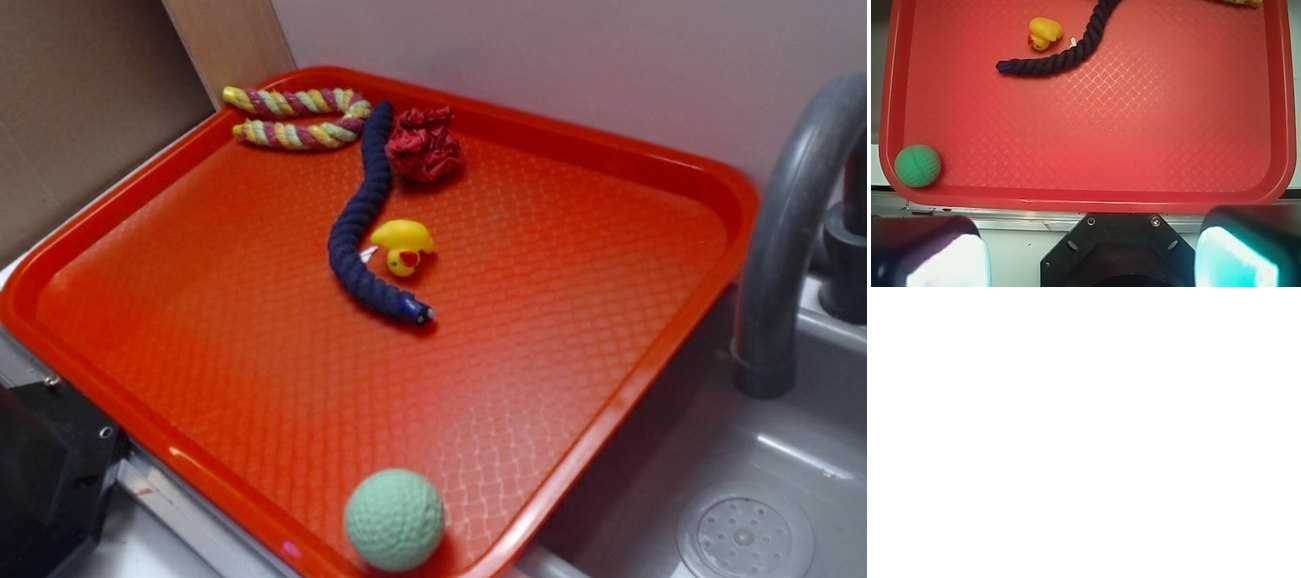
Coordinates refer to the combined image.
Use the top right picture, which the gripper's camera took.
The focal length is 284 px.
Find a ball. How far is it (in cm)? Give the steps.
Pixel: (918, 165)
Endpoints: (894, 166), (940, 166)
Size in the image = 940 - 894 = 46 px
True size ≈ 4.5 cm
Depth = focal length · true size / size in the image = 284 · 4.5 / 46 = 27.8 cm
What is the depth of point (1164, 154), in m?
0.290
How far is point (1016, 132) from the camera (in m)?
0.296
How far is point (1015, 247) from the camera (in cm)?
29.5
